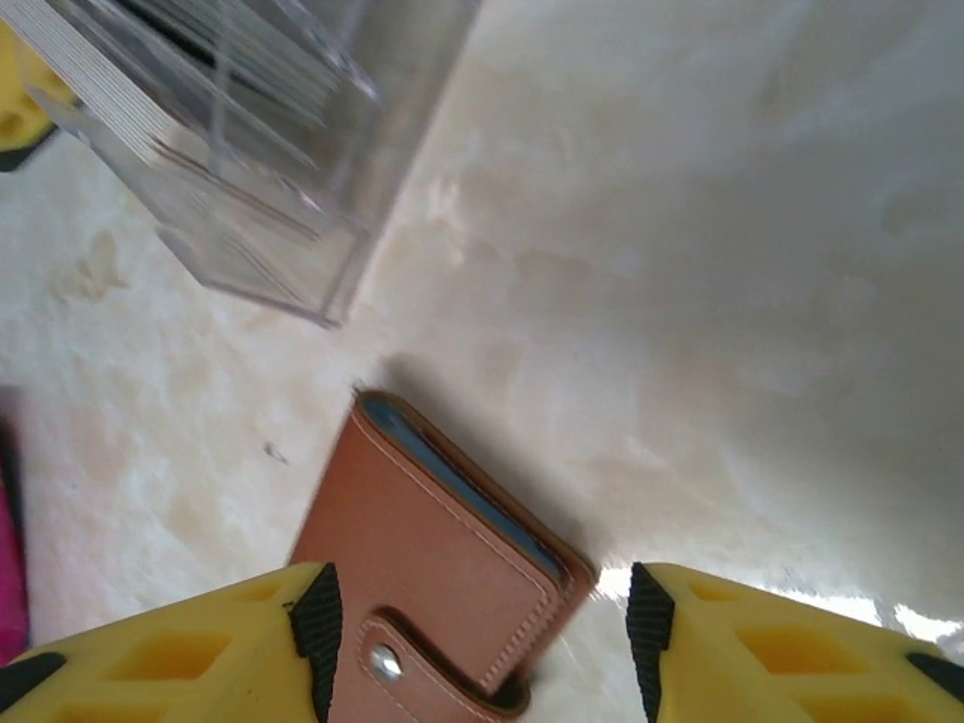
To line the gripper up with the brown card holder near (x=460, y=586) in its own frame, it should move 6 millimetres to the left and 39 millimetres down.
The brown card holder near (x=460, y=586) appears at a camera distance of 145 millimetres.
